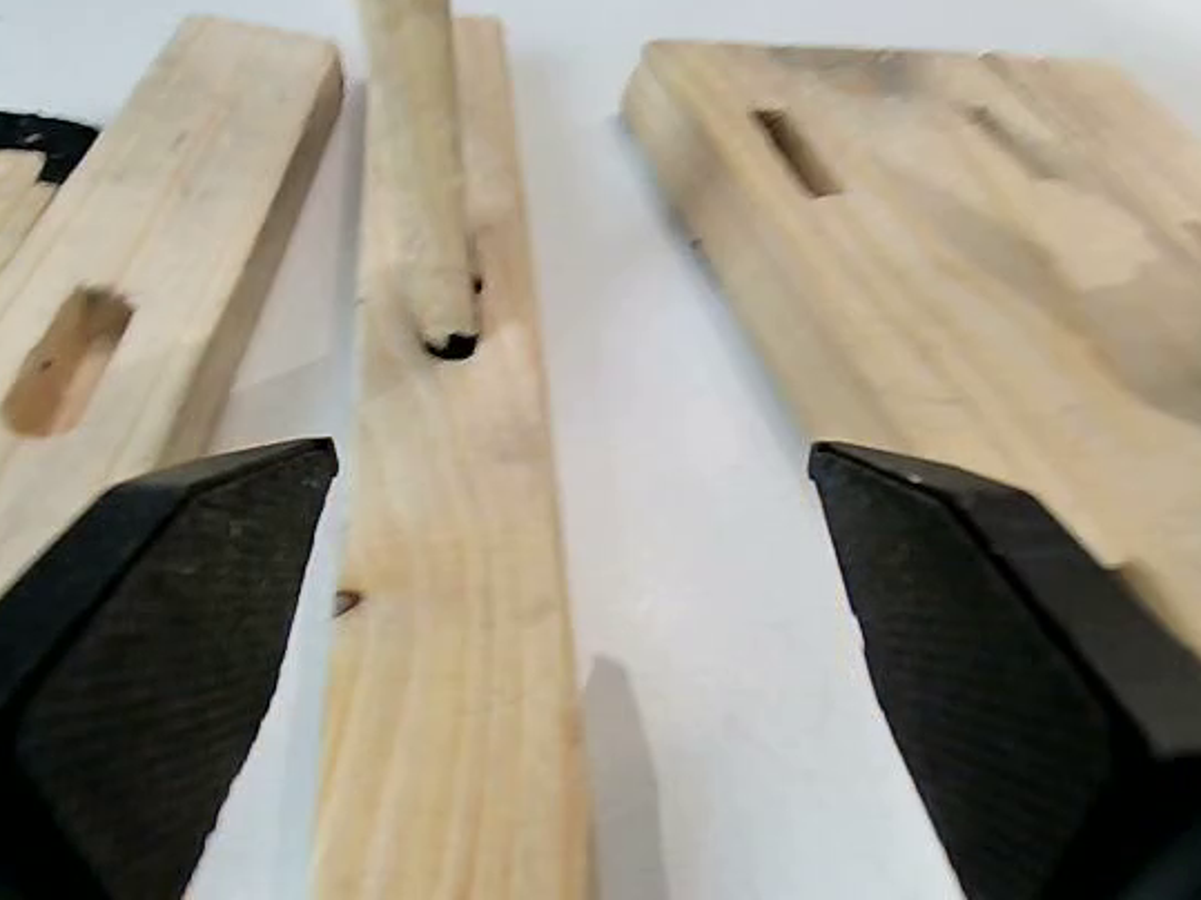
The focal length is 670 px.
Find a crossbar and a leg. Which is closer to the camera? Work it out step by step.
Crossbar: at (404, 79), depth ~ 8.7 cm
Leg: at (451, 569), depth ~ 10.8 cm
Depths: 8.7 < 10.8
Closer to the camera: crossbar
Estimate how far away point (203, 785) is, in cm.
6.6
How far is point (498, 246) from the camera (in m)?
0.150
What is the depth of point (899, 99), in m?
0.211
